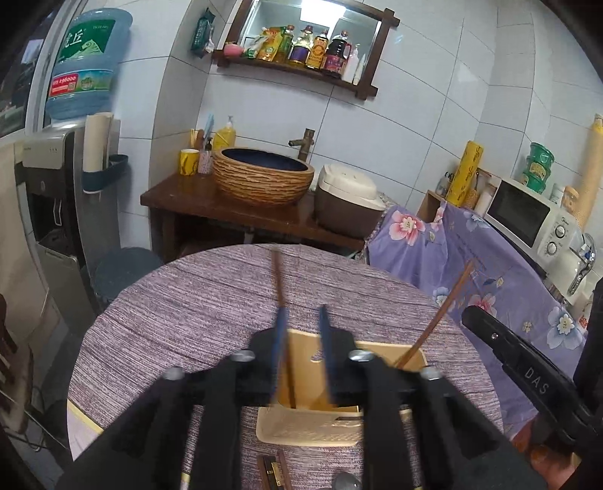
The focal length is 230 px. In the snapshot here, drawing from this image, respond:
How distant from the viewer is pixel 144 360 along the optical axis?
238mm

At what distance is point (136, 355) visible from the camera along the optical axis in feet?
0.782

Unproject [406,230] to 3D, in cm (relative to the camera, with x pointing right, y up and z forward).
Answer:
(36.7, 8.0, 76.0)

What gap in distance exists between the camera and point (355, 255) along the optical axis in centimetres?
80.6

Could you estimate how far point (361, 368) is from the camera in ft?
0.237

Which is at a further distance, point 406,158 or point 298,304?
point 406,158

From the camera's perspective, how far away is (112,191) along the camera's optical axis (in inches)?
24.46

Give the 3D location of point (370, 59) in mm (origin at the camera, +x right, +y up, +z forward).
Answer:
(314, 897, 757)

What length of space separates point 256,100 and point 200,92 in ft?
0.890

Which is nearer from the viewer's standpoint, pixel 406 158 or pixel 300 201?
pixel 300 201

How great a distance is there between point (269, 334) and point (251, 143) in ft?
3.547

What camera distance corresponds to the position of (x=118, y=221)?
28.57 inches

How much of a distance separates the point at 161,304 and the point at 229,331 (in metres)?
0.126

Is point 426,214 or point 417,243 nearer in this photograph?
point 417,243

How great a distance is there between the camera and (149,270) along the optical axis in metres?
0.712

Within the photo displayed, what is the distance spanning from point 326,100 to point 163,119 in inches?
27.95

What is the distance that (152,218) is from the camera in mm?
754

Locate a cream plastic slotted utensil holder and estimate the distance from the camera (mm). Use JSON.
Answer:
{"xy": [313, 425], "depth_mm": 147}
